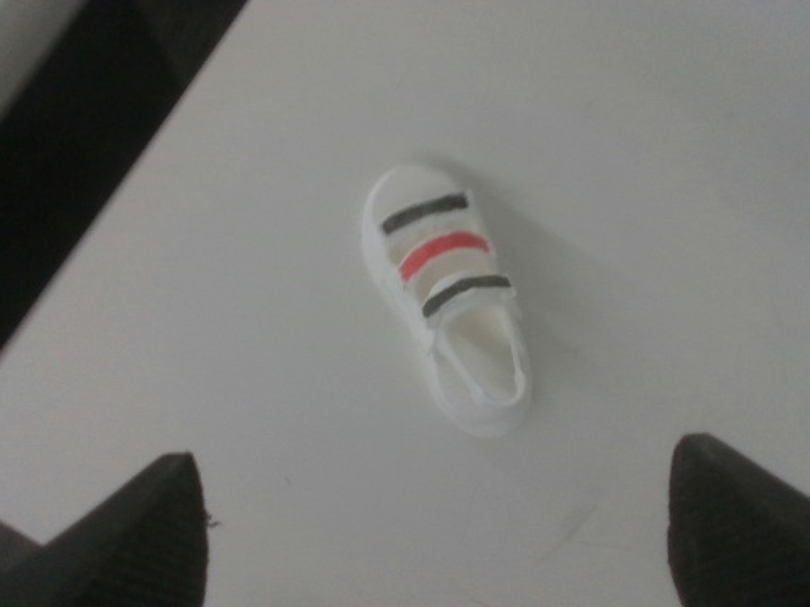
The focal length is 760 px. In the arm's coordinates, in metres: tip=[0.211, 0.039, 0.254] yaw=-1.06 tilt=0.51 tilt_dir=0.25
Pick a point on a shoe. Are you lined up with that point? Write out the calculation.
Shoe: pixel (446, 295)
Spot straight below the gripper: (362, 438)
Gap right in the image ≈ 0.033 m
Gap up in the image ≈ 0.058 m
Image right, in the arm's axes = (cos(yaw), sin(yaw)) = (cos(-1.06), sin(-1.06)) = (0.489, -0.872)
Image up, in the arm's axes = (-sin(yaw), cos(yaw)) = (0.872, 0.489)
Move = gap right × image right + gap up × image up = 0.033 × (0.489, -0.872) + 0.058 × (0.872, 0.489) = (0.067, 0.000) m
New position = tip + move = (0.211, 0.039) + (0.067, 0.000) = (0.278, 0.039) m
Length of the move = √(0.067² + 0.000²) = 0.067 m
Lined up (within 0.02 m)? 0.067 ≥ 0.02, so no
